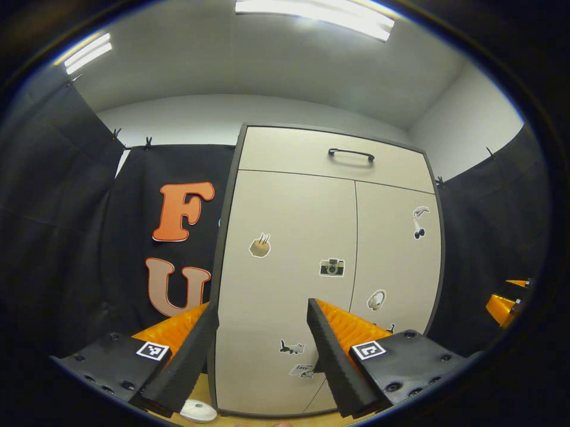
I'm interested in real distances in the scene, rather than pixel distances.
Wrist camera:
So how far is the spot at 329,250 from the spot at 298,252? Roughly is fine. Approximately 6 centimeters
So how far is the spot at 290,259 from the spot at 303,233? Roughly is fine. Approximately 6 centimeters
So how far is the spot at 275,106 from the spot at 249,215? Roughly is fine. Approximately 159 centimeters
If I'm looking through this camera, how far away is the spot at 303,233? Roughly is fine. Approximately 35 centimeters
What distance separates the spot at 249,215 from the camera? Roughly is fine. Approximately 36 centimeters
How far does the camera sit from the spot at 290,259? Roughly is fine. Approximately 33 centimeters
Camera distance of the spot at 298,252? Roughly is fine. Approximately 34 centimeters
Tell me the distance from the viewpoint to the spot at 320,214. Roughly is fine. Approximately 37 centimeters
